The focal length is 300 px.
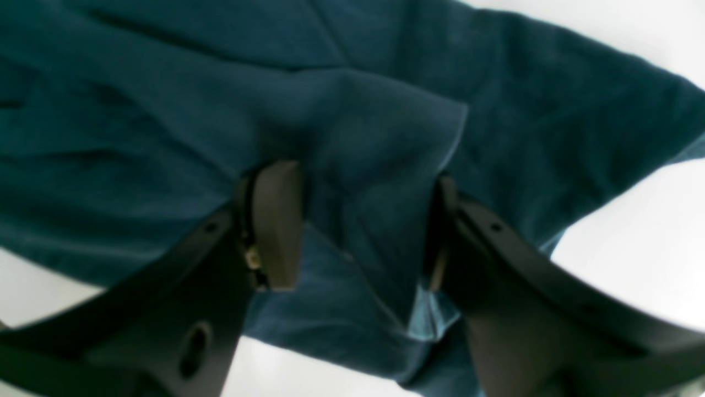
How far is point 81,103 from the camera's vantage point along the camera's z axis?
0.126 meters

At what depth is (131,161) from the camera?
0.132 m

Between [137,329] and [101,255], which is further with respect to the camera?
[101,255]

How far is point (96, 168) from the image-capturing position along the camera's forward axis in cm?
13.2

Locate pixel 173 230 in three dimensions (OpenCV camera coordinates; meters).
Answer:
(-0.082, 0.014, 0.138)

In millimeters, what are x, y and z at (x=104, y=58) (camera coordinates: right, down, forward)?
(-101, -58, 122)

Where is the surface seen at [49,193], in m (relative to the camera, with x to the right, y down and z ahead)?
(-0.136, -0.003, 0.134)

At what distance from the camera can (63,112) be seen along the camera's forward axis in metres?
0.127

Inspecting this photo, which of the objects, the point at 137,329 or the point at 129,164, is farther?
the point at 129,164

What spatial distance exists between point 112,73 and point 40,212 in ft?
0.238

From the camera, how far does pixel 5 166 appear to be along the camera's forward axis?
132mm

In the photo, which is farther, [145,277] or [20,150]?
[20,150]

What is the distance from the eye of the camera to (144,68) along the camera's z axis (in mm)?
123

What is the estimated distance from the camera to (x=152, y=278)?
2.53 inches

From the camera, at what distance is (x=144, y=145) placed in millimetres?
130

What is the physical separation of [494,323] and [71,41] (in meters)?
0.184

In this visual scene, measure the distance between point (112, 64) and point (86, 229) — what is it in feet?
0.241

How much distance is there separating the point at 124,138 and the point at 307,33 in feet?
0.297

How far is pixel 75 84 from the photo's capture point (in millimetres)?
125

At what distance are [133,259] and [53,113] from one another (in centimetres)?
7.1
